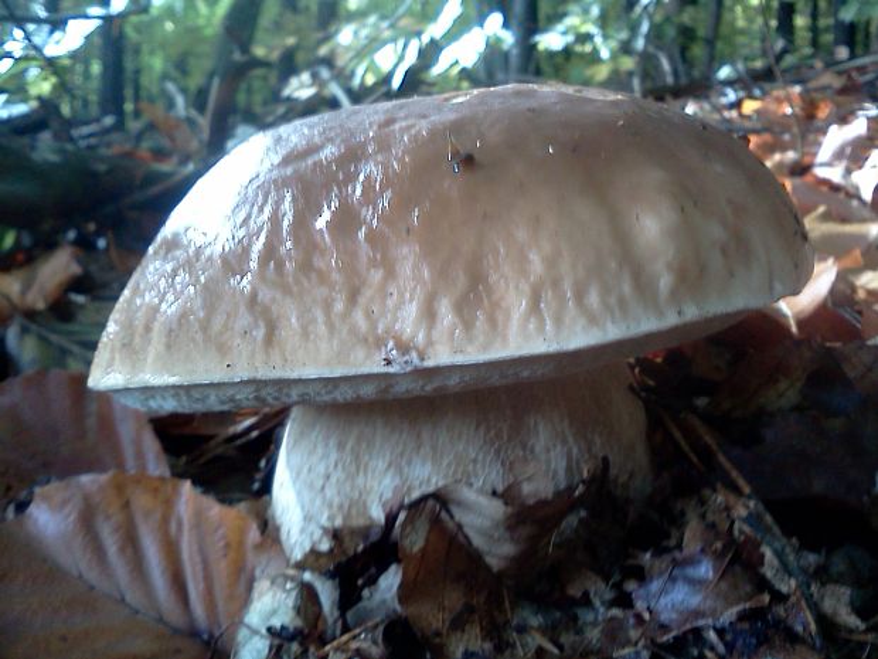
Q: Camera-to-twig located at [761, 525] range? In millimeters, please. Return JSON.
A: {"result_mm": 241}
Q: What is the depth value of the dry brown leaf located at [506, 525]? In millimeters, please. Return JSON.
A: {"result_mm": 240}
Q: What depth does the camera see the spot at pixel [856, 438] at? In millimeters, please. Return JSON.
A: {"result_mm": 259}
